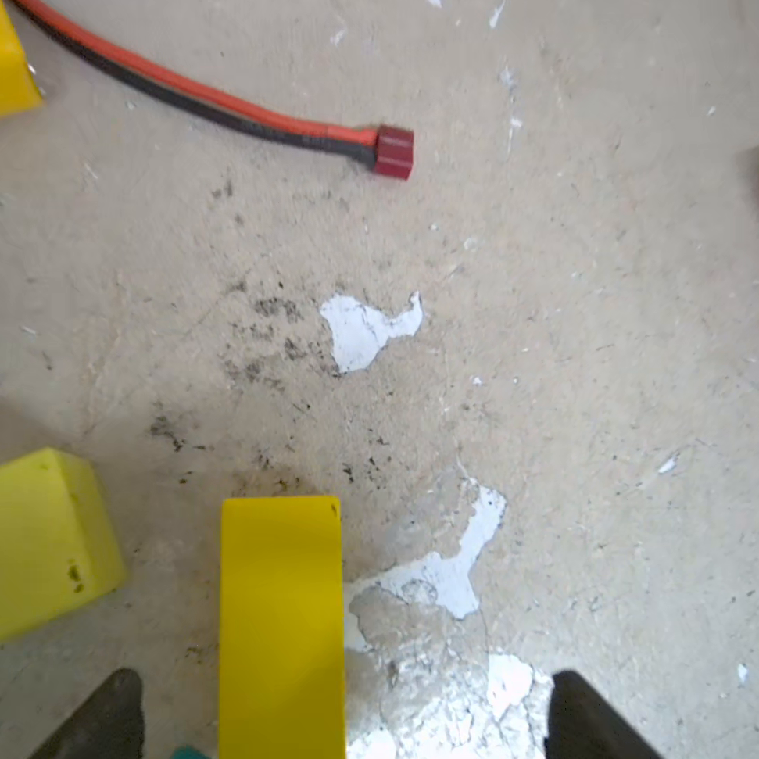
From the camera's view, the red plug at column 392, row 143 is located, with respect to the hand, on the right.
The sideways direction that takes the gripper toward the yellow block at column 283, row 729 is left.
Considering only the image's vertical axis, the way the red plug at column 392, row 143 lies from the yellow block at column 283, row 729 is up.
